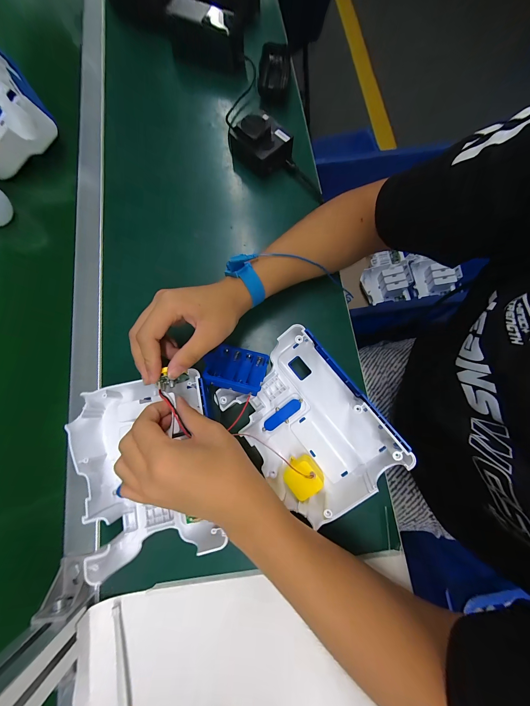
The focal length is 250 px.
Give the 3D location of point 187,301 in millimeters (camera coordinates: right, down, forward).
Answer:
(-77, -51, 244)

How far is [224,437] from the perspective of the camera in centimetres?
23.2

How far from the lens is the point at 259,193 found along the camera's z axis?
393 millimetres

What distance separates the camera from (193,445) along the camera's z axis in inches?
8.24

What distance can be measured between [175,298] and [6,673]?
0.336 m

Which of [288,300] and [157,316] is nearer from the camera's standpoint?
[157,316]

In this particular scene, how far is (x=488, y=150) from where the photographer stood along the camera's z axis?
213 millimetres

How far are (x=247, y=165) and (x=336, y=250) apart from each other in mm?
214

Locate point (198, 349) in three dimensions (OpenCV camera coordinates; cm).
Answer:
(-6.9, -0.3, 25.7)

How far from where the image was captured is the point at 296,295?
0.356m

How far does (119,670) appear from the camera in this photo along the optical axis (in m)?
0.255

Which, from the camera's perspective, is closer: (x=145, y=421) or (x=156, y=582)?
(x=145, y=421)

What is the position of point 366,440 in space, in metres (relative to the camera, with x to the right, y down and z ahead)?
(0.120, 0.103, 0.291)

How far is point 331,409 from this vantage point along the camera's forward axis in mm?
300

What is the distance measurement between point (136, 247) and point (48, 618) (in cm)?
44.6

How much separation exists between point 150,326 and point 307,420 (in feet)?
0.671

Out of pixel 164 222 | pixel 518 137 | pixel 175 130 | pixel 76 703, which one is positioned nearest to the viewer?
pixel 518 137

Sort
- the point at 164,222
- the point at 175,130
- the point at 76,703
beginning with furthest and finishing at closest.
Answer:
the point at 175,130 → the point at 164,222 → the point at 76,703

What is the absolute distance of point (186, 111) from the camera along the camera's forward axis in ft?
1.453

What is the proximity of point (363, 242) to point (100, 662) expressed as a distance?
55.9 centimetres

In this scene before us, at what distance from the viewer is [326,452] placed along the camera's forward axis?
0.961 feet

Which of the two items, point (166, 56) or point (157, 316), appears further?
point (166, 56)

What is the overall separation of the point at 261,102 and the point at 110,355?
509 millimetres
